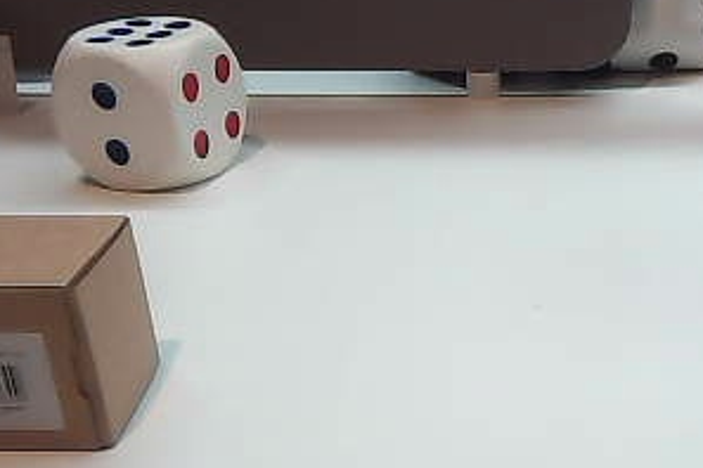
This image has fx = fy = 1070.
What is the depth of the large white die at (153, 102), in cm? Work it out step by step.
True size ≈ 10.6 cm
Edges: (53, 102), (244, 102)
Size in pixels = 244 - 53 = 191 px
Distance from the camera = focal length * true size / size in pixels = 1070 * 10.6 / 191 = 59.4 cm
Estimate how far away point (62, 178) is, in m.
0.644
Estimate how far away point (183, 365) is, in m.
0.449
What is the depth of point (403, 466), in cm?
38.3
